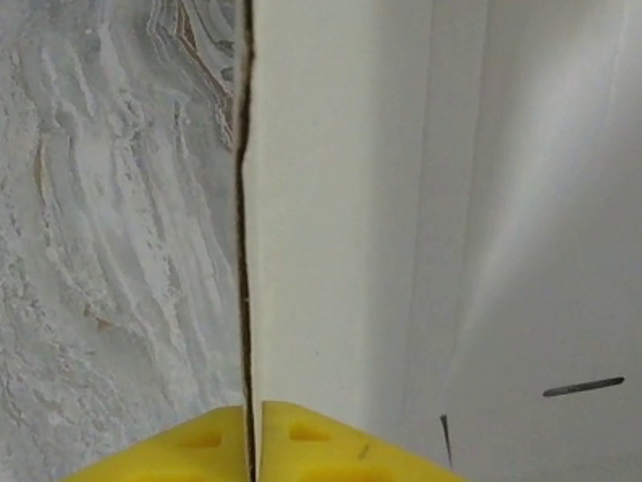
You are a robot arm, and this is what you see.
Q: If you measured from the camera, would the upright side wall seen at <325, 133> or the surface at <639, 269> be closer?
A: the upright side wall seen at <325, 133>
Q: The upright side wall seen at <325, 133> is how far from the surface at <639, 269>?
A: 0.149 m
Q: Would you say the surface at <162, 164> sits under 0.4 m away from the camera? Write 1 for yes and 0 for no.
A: 1
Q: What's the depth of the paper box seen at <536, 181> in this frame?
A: 0.262 m
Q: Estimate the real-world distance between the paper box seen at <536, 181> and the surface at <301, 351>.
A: 0.116 m
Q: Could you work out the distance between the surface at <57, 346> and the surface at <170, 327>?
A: 0.043 m
